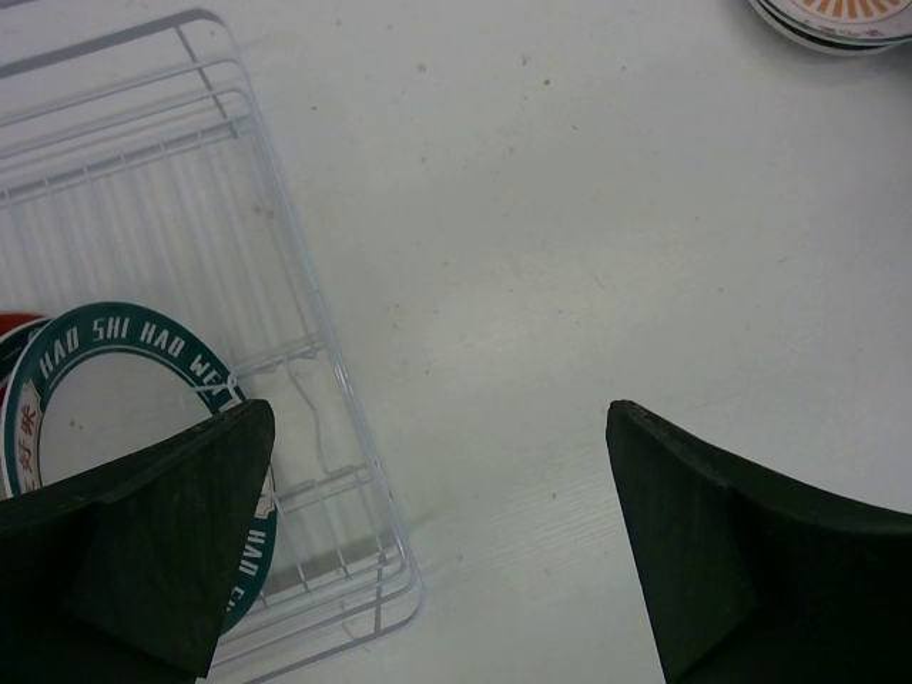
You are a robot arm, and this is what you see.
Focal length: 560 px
To reach the green-rimmed plate at (100, 409) from the image centre, should the gripper move away from or towards the image's right edge?
1: away from
2: towards
Answer:
1: away from
Could the gripper sweep through the whole left half of the photo and hit the part of the rack at (144, 195)?
1: yes
2: no
Answer:
1: yes
If the rack at (144, 195) slid sideways at a constant speed, which way, right or left, would get it out of the photo later?
1: left
2: right
Answer:
2: right
Hit the green-rimmed plate at (100, 409) sideways toward the nearest side edge of the frame. Which way is that, left or right?
1: right
2: left
Answer:
2: left
